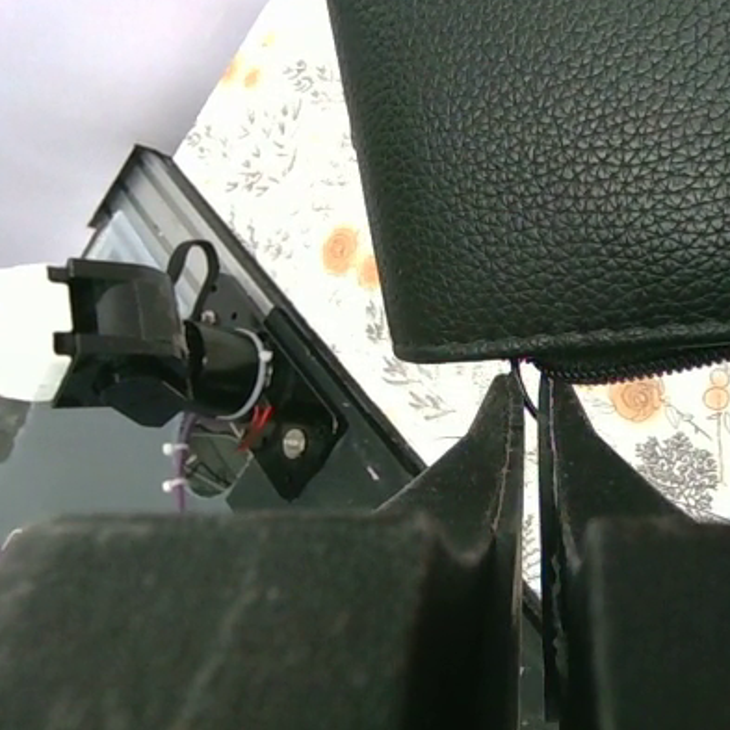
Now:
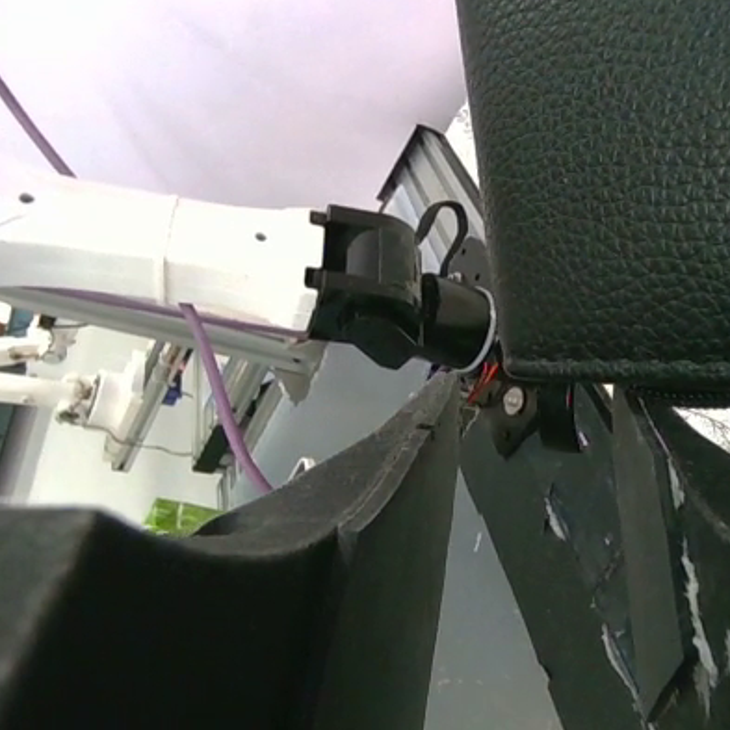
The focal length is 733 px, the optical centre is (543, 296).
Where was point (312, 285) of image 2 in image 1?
[64, 351]
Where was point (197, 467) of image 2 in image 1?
out of view
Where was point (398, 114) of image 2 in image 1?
[108, 133]
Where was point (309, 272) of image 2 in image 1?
[58, 337]
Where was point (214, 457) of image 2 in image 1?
out of view
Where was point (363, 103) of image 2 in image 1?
[65, 121]
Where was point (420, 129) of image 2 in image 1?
[139, 149]
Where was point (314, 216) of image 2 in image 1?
[53, 272]
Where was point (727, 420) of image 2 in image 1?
hidden
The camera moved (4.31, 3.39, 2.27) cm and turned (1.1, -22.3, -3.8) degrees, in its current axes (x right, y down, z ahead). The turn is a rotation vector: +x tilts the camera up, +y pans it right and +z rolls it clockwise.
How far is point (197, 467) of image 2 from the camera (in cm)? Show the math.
Match in image 1: out of view, so can't triangulate
Depth ≈ 100.5 cm
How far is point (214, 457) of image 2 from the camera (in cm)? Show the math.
Match in image 1: out of view, so can't triangulate
Depth ≈ 100.4 cm
